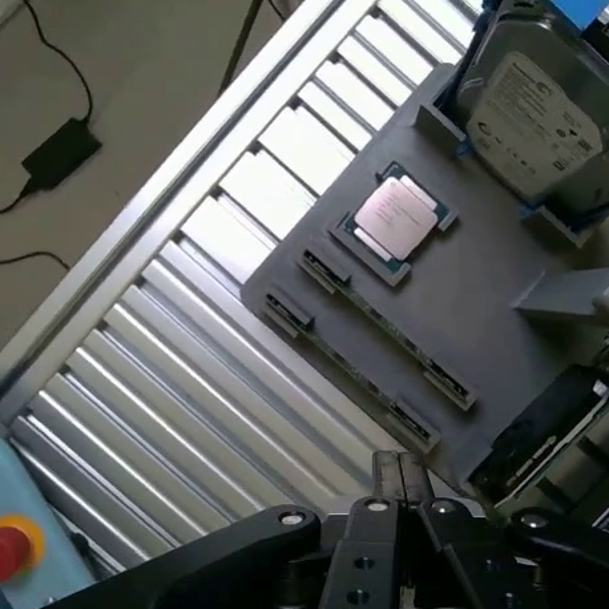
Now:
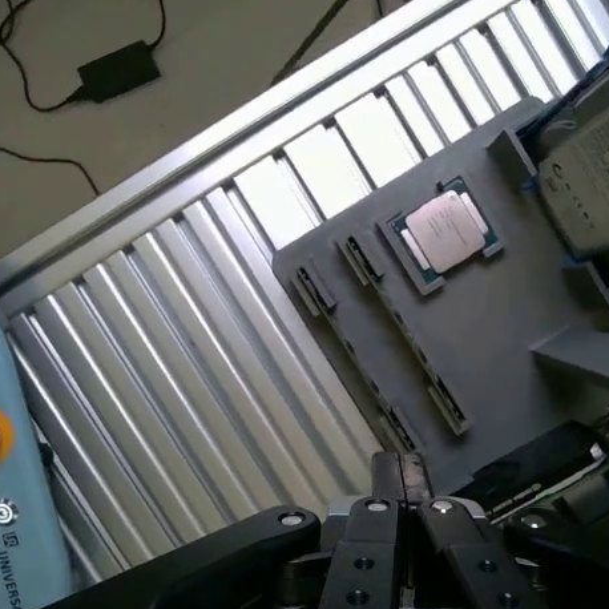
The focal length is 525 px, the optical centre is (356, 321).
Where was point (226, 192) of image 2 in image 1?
[178, 243]
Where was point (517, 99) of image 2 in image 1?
[430, 69]
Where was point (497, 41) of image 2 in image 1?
[393, 20]
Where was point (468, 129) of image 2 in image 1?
[391, 113]
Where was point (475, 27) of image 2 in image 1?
[367, 13]
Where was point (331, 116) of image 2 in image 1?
[256, 140]
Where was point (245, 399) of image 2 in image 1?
[254, 435]
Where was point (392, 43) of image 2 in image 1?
[293, 53]
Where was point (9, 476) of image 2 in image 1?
[51, 574]
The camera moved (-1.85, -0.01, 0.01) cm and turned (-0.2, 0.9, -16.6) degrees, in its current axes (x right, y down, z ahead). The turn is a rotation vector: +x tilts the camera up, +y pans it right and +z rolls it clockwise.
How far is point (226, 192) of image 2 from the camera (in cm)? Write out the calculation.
Match in image 1: (178, 243)
Lens distortion: small
Corrected for the turn = (178, 243) rotated by (0.2, -0.9, 16.6) degrees = (199, 192)
Shift in x = 199 − 226 = -27 px
Pixels from centre = 199 − 356 = -157 px
Depth = (focal length × move right − pixels from centre × move ahead) ÷ shift = (525 × (-1.85) − (-157) × 0.01) ÷ (-27) = (-971.25 − (-1.57)) ÷ (-27) = -969.68 ÷ (-27) = 35.9 cm
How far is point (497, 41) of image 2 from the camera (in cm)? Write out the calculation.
Match in image 1: (393, 20)
Lens distortion: small
Corrected for the turn = (393, 20) rotated by (0.2, -0.9, 16.6) degrees = (470, 40)
Shift in x = 470 − 497 = -27 px
Pixels from centre = 470 − 356 = 114 px
Depth = (focal length × move right − pixels from centre × move ahead) ÷ shift = (525 × (-1.85) − 114 × 0.01) ÷ (-27) = (-971.25 − 1.14) ÷ (-27) = -972.39 ÷ (-27) = 36.0 cm
